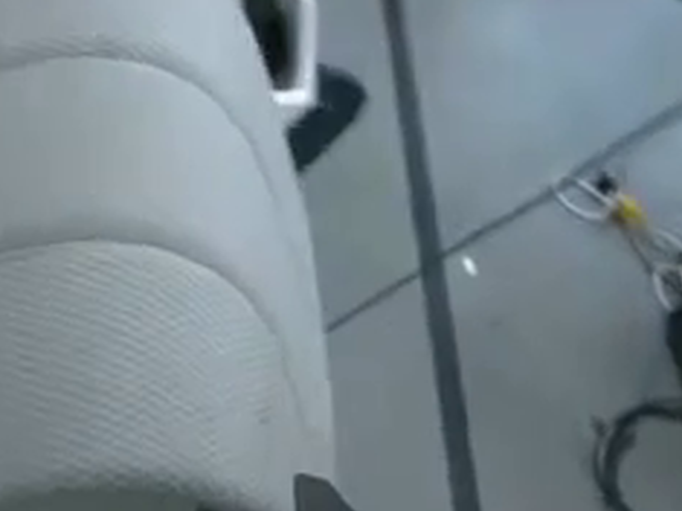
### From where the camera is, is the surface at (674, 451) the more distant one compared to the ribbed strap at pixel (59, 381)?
yes

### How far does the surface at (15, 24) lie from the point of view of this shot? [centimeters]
12.3 centimeters

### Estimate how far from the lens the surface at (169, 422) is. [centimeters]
9.6 centimeters

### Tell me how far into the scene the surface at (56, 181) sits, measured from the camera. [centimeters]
11.0 centimeters

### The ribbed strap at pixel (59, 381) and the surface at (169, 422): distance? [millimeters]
13 millimeters

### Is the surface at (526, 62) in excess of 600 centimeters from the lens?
no

